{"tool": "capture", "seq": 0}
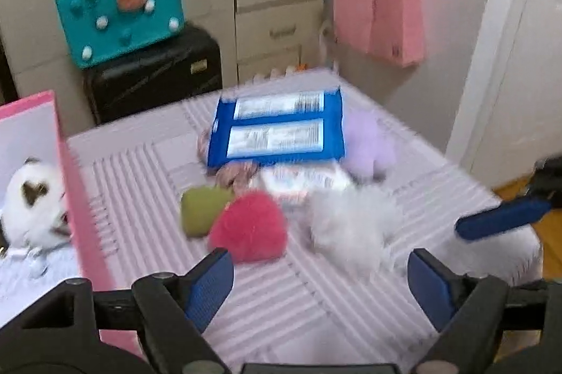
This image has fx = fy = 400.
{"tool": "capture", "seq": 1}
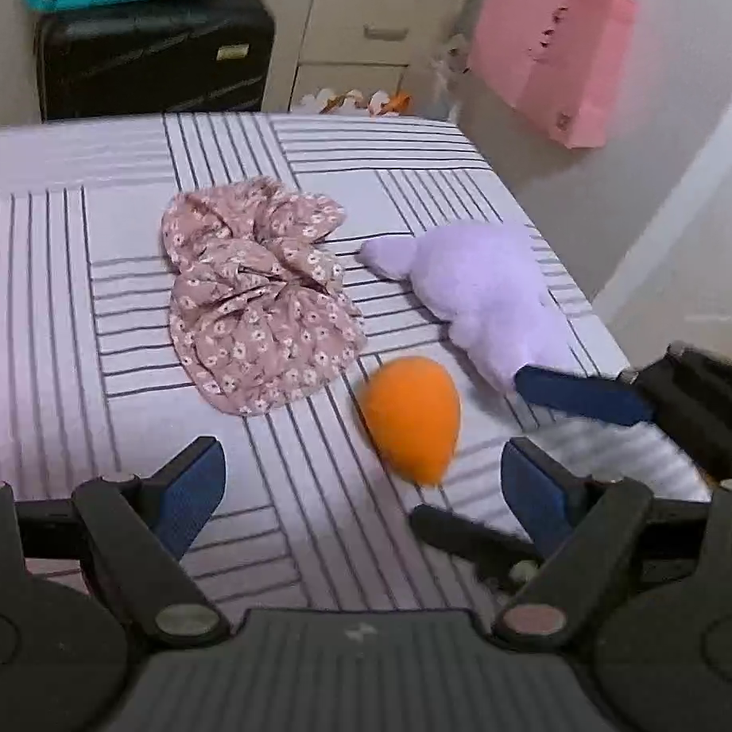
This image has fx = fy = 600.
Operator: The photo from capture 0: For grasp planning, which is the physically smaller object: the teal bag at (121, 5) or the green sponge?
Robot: The green sponge.
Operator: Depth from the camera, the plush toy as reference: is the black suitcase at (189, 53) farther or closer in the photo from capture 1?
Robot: Farther.
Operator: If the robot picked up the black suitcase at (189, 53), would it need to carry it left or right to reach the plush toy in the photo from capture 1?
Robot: Right.
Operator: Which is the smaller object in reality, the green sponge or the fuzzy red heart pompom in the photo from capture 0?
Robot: The green sponge.
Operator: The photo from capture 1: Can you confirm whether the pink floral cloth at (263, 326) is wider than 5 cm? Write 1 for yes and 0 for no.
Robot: 1
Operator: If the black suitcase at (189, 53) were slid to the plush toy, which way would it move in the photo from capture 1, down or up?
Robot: Down.
